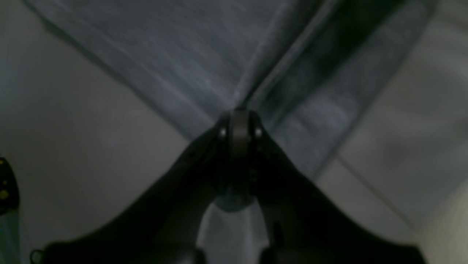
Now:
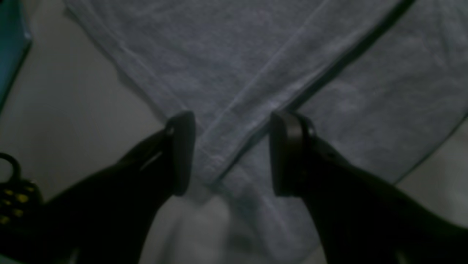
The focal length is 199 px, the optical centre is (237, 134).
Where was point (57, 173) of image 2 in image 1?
[9, 139]
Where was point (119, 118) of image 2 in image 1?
[50, 67]
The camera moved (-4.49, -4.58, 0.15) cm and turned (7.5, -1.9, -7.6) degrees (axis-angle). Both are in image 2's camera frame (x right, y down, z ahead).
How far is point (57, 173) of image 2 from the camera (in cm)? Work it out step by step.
Match in image 1: (9, 139)
Lens distortion: too large to triangulate
Depth ≈ 23.1 cm
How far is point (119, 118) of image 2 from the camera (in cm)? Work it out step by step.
Match in image 1: (50, 67)
Lens distortion: small
Corrected for the turn = (50, 67) rotated by (-7.5, 1.9, 7.6) degrees = (77, 75)
Disparity in y = 75 - 118 = -43 px
Pixels from centre = 75 - 134 = -59 px
Depth = (focal length × move down - pixels from centre × move ahead) / disparity = (199 × (-4.58) - (-59) × 0.15) / (-43) = (-911.42 - (-8.85)) / (-43) = -902.57 / (-43) = 21.0 cm
